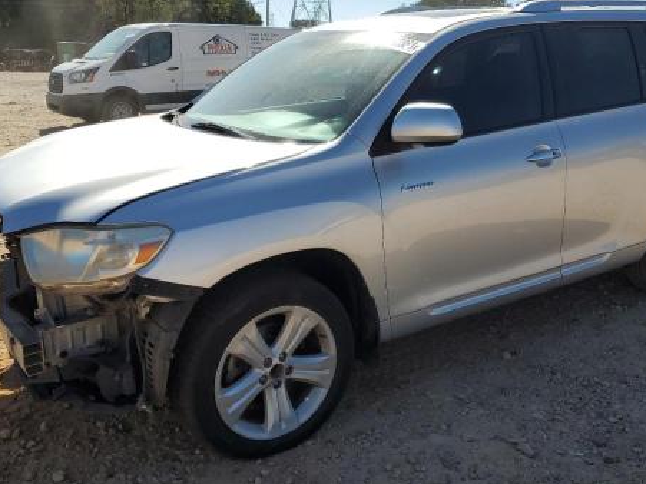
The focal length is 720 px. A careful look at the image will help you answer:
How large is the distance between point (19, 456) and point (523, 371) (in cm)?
241

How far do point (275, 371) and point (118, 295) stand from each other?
698 mm

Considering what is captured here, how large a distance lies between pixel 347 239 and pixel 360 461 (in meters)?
0.92

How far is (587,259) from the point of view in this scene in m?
3.98

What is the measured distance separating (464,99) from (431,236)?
0.74 metres

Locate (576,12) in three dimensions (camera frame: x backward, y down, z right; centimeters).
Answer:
(-402, -131, 144)

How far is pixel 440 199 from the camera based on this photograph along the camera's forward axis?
323cm

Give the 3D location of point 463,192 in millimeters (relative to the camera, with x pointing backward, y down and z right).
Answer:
(-3301, -228, 648)

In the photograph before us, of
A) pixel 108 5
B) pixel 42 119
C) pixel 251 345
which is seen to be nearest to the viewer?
pixel 251 345

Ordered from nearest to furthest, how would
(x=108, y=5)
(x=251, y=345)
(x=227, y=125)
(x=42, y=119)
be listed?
(x=251, y=345) < (x=227, y=125) < (x=42, y=119) < (x=108, y=5)

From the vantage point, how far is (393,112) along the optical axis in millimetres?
3170

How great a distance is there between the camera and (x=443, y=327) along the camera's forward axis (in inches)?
168

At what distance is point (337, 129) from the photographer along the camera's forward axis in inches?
125

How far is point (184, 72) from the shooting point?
1518 centimetres

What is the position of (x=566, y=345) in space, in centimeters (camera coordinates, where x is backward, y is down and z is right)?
(-403, 59, 138)

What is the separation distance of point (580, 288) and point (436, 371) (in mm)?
1641

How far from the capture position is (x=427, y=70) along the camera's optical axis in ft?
10.9

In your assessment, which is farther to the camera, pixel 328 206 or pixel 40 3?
pixel 40 3

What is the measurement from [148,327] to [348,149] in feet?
3.56

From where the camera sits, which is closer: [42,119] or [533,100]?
[533,100]

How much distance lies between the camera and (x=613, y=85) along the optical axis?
4055 mm

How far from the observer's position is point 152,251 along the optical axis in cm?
261
